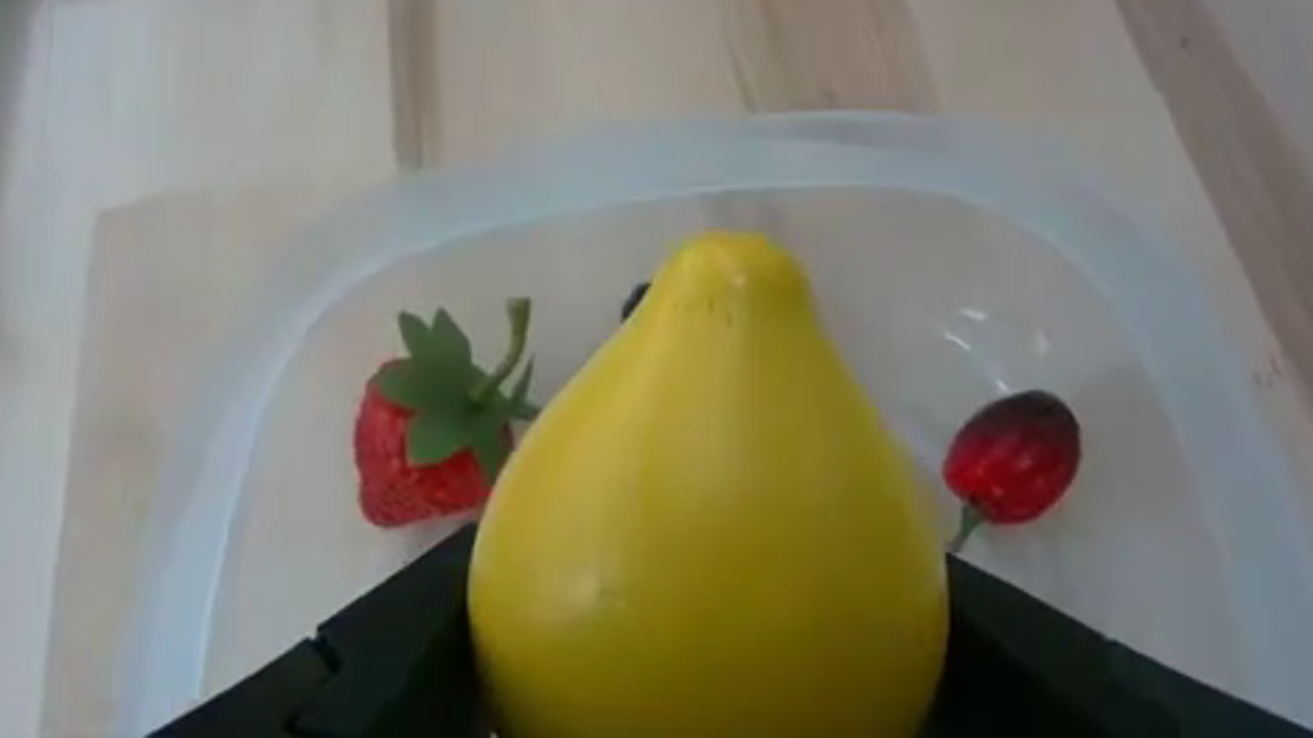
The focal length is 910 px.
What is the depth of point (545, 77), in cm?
22.9
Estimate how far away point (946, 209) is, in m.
0.193
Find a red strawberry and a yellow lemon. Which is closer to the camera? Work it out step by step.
Red strawberry: at (419, 439), depth ≈ 15.8 cm
Yellow lemon: at (705, 551), depth ≈ 7.2 cm
Comparison: 7.2 < 15.8
Closer: yellow lemon
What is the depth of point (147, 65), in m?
0.262
